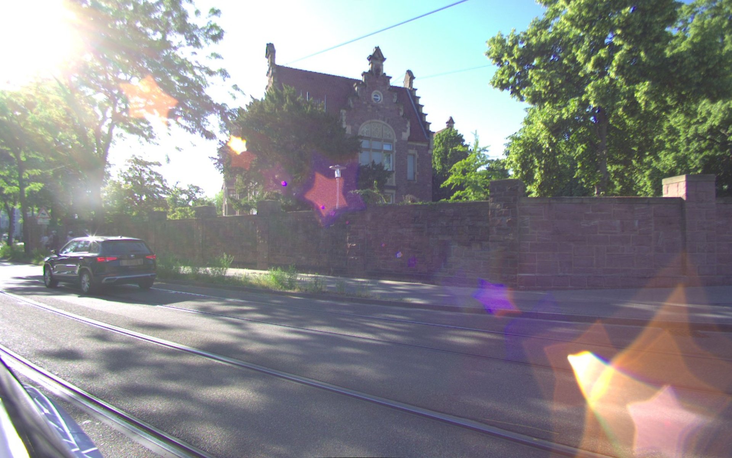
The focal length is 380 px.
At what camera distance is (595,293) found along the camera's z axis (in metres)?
8.74

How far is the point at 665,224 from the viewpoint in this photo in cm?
941

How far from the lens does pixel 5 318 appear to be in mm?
7252

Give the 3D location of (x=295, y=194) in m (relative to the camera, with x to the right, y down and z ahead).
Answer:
(-3.78, -1.89, 22.30)

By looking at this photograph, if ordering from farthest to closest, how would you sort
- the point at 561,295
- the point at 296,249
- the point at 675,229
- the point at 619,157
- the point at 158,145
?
the point at 158,145 > the point at 619,157 > the point at 296,249 > the point at 675,229 > the point at 561,295

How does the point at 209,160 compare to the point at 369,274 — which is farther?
the point at 209,160

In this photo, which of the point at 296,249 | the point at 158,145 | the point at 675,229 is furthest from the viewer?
the point at 158,145

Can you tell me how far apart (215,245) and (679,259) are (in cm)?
1678

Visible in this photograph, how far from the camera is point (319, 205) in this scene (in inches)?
923

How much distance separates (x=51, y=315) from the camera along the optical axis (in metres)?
7.40

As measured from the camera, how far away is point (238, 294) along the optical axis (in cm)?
1059

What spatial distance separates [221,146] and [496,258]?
15930 millimetres

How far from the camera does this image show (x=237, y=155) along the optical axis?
809 inches

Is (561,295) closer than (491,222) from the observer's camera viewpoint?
Yes

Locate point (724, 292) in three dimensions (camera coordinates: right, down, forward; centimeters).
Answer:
(815, 142, 851)

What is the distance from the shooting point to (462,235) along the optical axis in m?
10.5

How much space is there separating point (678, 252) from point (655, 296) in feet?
6.62

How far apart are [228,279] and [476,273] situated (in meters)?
7.58

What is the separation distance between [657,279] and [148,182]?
49383mm

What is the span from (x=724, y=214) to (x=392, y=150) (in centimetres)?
2691

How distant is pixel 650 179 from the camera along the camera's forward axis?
31713mm

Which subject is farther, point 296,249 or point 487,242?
point 296,249

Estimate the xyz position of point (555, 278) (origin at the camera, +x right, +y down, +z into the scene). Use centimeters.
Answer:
(480, 122, 936)
